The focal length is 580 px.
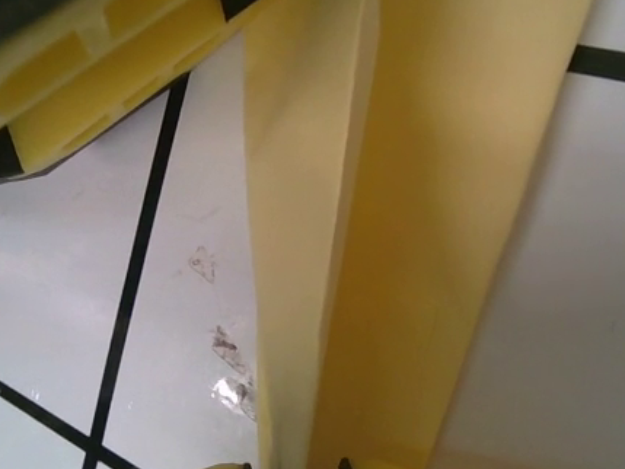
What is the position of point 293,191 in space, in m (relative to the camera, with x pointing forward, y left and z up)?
(0.104, 0.003, 0.008)

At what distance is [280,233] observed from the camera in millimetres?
105

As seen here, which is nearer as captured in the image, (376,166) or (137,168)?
(376,166)

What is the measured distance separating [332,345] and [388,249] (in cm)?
2.0

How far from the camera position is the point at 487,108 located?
0.09 m

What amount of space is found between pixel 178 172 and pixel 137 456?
2.45 inches

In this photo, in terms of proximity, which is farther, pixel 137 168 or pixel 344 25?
pixel 137 168

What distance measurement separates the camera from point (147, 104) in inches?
4.68

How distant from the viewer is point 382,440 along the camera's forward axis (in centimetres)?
9.8

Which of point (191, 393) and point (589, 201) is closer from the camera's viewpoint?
point (589, 201)

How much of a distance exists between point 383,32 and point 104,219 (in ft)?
0.23

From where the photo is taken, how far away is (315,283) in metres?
0.10

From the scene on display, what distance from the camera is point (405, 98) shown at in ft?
0.32

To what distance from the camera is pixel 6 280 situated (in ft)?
0.45

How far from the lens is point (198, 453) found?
0.375 ft

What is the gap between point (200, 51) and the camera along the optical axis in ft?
0.33

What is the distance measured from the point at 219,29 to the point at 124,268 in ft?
0.18

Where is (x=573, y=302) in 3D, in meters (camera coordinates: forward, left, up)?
(0.087, -0.039, -0.010)

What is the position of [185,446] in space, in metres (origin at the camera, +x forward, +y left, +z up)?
(0.115, 0.026, -0.044)

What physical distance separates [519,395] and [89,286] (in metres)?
0.09
